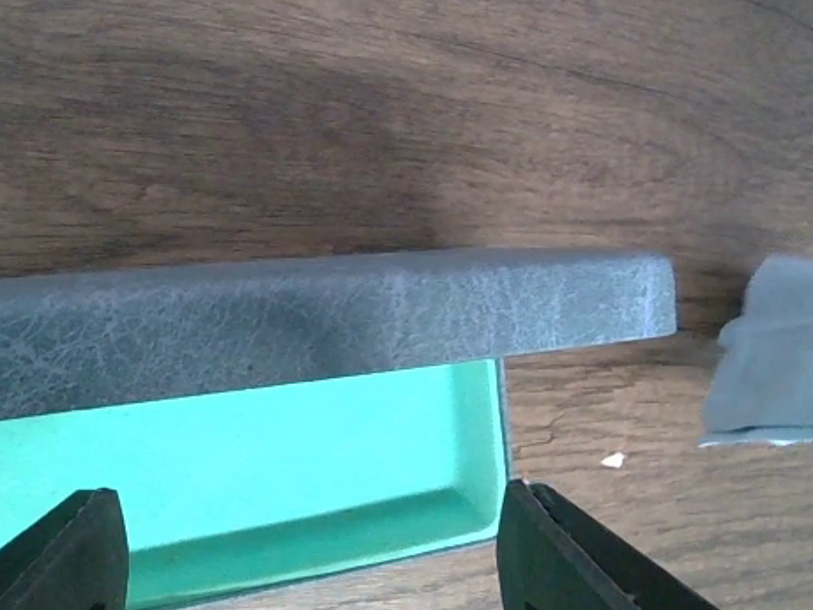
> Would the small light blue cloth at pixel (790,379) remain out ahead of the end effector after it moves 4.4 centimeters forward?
Yes.
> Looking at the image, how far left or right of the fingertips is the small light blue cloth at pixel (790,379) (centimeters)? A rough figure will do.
Right 14 centimeters.
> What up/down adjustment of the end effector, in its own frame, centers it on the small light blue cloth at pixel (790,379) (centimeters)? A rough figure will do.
Down 4 centimeters.
